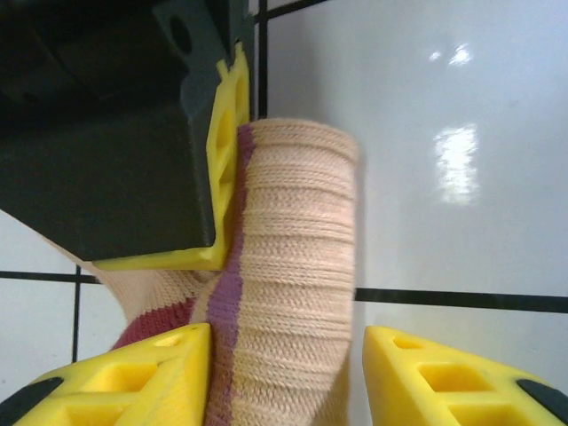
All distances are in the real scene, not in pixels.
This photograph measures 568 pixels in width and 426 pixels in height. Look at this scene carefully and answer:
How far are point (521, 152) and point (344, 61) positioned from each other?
58mm

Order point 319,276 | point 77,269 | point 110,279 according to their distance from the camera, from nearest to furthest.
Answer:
point 319,276 → point 110,279 → point 77,269

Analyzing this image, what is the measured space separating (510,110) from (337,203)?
2.06 inches

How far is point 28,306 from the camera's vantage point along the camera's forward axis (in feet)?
0.589

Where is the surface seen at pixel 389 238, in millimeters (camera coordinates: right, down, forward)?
(31, 7, 103)

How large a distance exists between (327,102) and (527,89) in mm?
55

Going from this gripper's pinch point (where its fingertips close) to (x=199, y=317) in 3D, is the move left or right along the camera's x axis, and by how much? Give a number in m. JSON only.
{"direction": "left", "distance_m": 0.024}

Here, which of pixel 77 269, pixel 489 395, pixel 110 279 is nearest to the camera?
pixel 489 395

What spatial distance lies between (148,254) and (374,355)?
0.194 feet

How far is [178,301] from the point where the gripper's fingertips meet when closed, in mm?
43

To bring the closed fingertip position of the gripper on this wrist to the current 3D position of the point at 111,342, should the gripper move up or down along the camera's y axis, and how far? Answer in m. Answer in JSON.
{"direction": "down", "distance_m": 0.021}

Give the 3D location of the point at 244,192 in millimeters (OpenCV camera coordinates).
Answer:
(-10, -6, 90)

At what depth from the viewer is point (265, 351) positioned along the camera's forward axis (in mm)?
80

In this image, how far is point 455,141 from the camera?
0.097 meters

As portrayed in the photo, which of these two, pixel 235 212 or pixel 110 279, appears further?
pixel 110 279

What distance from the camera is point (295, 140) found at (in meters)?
0.088

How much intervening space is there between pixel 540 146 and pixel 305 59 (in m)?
0.075

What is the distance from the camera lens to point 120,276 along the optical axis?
13.4 cm

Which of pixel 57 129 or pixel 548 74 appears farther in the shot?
pixel 548 74

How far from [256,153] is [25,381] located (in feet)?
0.592

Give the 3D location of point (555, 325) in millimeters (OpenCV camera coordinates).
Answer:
(66, 27, 84)

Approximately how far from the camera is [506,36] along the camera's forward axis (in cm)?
9.4

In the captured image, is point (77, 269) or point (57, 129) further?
point (77, 269)

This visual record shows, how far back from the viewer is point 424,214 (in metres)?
0.099

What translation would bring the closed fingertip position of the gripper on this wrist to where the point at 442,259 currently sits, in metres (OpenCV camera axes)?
(0.043, -0.022, 0.002)

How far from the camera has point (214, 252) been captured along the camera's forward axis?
8.2cm

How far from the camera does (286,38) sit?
0.407ft
